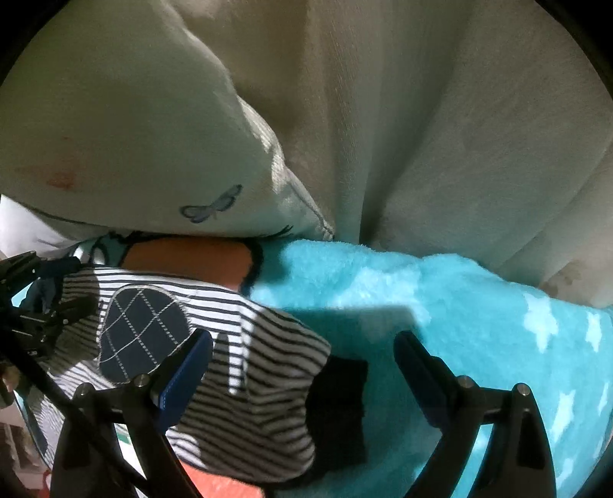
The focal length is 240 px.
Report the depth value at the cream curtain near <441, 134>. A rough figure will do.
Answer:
approximately 4 in
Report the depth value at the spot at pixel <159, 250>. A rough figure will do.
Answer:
approximately 7 in
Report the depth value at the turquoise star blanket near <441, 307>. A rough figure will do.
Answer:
approximately 5 in
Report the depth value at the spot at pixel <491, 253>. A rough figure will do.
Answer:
approximately 6 in
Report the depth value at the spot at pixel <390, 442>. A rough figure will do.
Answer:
approximately 4 in
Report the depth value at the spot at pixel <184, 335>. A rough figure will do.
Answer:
approximately 5 in
